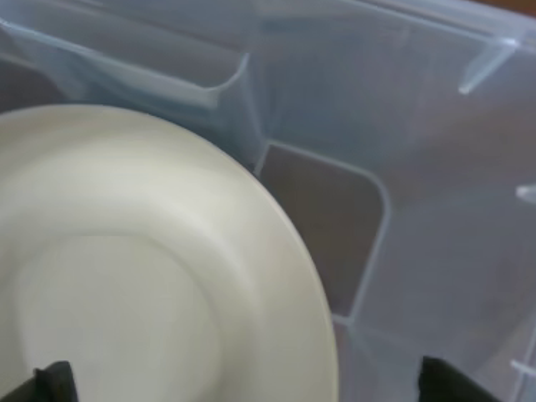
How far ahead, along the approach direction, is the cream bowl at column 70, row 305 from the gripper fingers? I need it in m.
0.107 metres
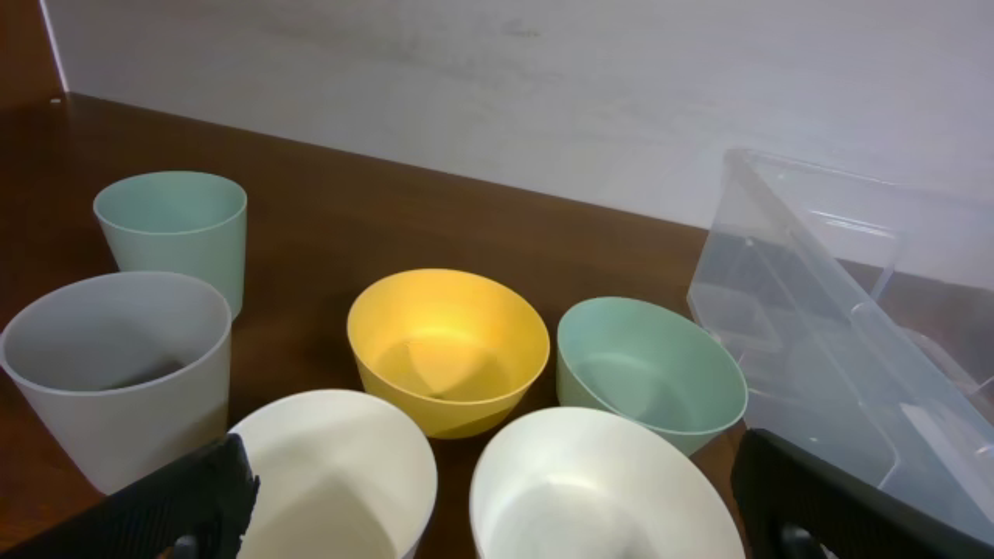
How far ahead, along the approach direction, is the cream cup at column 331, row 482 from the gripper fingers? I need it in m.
0.085 metres
